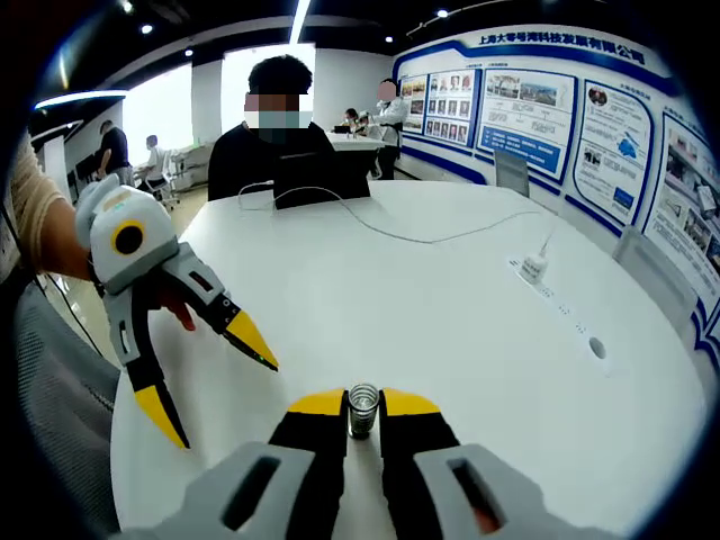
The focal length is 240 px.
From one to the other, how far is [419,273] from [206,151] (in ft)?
15.435

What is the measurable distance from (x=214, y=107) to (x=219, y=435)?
4838mm

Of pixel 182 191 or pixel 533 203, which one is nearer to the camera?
pixel 533 203

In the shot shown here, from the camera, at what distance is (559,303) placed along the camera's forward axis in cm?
27.9

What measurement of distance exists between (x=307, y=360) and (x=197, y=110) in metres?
4.912

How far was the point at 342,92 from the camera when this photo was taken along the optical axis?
3.370 metres

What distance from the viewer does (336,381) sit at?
0.616ft

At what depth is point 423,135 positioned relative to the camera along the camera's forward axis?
3.143m

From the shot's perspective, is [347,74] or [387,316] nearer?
[387,316]

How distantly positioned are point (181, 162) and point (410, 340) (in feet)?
16.201

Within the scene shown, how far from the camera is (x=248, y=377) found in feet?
0.593

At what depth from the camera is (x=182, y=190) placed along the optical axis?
11.050 ft

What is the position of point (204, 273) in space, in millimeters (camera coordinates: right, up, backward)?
(-126, 4, -157)

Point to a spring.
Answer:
(363, 406)

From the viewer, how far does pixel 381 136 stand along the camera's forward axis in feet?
7.125

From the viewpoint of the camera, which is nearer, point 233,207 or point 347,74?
point 233,207

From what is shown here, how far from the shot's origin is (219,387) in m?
0.167

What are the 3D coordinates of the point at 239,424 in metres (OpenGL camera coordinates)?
(-0.100, -0.117, -0.144)
